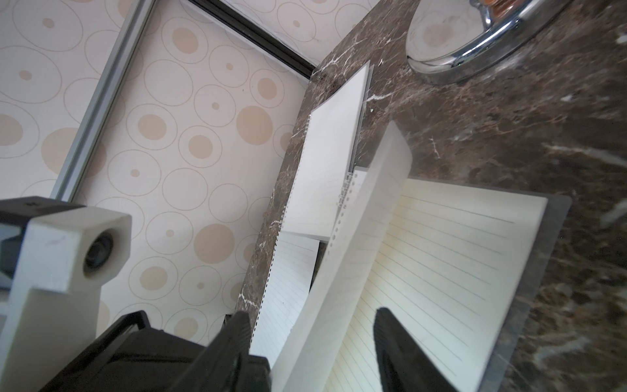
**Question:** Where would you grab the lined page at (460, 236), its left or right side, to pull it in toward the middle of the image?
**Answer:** Left

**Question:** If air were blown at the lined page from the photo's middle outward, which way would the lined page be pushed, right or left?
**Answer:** Right

